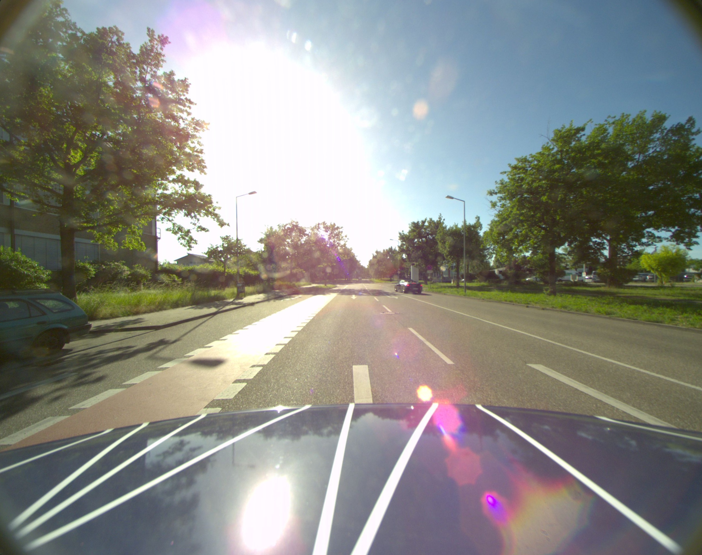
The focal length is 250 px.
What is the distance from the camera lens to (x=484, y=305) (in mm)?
15119

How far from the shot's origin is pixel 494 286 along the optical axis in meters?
31.5

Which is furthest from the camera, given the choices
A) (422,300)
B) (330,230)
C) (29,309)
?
(330,230)

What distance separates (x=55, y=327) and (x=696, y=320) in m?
18.1

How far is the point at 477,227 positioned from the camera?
1013 inches

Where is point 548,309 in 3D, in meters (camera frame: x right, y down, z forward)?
(9.71, 1.47, 12.23)

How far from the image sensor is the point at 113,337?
25.0 ft

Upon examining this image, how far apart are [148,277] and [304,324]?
64.5ft

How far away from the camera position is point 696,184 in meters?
15.5

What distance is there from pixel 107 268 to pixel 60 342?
15.7 meters

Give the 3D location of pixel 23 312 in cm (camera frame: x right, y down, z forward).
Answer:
(-720, 71, 540)

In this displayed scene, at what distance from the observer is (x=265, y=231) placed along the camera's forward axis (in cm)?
3344

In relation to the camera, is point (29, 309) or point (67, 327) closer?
point (29, 309)

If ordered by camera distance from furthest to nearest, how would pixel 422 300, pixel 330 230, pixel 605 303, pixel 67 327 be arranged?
pixel 330 230, pixel 422 300, pixel 605 303, pixel 67 327

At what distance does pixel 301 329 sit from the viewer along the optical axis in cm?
821

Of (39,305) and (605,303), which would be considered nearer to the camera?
(39,305)

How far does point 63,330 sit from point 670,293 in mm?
28906

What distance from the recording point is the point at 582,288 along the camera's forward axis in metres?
21.9

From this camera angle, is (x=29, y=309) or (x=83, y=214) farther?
(x=83, y=214)

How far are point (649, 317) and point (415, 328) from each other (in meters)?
9.05

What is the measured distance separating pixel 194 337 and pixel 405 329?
6.55 m

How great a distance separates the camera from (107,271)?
56.9ft

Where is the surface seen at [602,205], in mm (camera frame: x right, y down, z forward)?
(13399, -4008, 13188)
